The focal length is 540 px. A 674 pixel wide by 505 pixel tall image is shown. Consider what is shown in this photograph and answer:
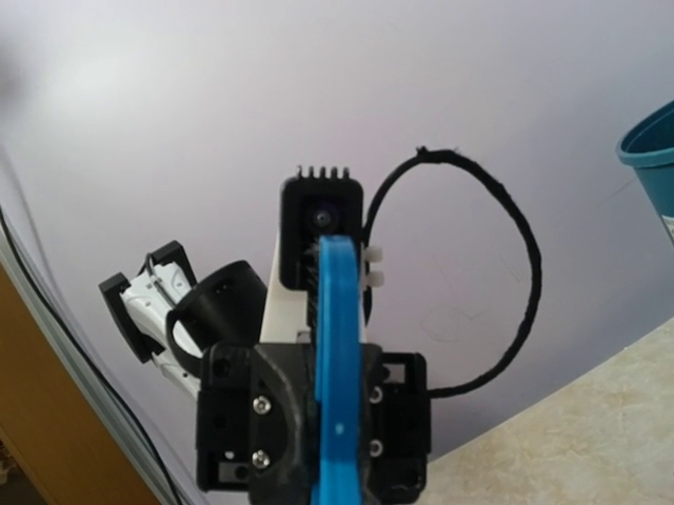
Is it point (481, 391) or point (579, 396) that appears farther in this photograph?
point (481, 391)

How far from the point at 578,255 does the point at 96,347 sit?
69.0 cm

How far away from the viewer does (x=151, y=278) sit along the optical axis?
0.50 metres

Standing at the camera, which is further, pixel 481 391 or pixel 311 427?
pixel 481 391

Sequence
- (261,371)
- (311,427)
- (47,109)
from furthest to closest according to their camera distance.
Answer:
(47,109), (261,371), (311,427)

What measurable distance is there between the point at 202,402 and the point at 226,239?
504 mm

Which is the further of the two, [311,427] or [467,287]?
[467,287]

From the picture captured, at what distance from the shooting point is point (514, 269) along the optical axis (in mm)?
702

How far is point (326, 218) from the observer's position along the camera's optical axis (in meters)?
0.22

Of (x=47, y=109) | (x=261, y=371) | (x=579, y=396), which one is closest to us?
(x=261, y=371)

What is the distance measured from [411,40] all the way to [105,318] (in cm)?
56.1

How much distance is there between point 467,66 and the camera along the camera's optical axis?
662 millimetres

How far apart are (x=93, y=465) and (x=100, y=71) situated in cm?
109.5

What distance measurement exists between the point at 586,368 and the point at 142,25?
2.552 ft

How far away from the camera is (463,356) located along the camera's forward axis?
0.72 m

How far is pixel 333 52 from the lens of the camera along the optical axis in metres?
0.66

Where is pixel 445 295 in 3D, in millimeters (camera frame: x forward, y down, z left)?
(708, 56, -153)

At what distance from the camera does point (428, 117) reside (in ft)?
2.21

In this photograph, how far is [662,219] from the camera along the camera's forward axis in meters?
0.44

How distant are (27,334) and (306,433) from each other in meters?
1.33

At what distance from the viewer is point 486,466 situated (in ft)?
1.98

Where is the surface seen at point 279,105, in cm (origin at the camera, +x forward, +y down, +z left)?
(67.4, -18.9, 6.7)

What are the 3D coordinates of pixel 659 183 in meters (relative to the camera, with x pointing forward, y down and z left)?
(0.398, -0.057, -0.269)
